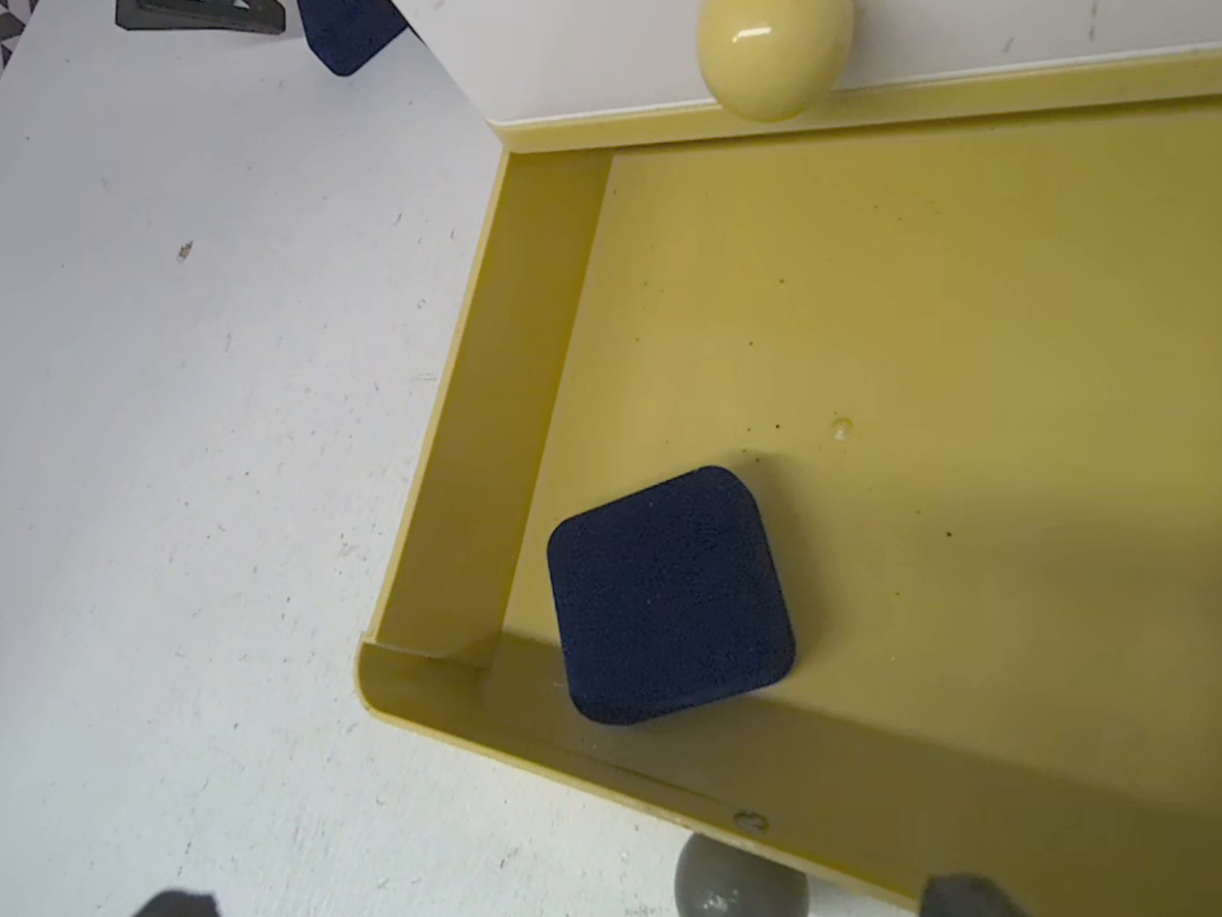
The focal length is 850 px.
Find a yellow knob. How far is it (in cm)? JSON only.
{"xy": [776, 21], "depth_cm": 15.1}
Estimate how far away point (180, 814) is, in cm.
30.4
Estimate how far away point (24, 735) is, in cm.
35.9
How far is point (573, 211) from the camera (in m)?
0.280
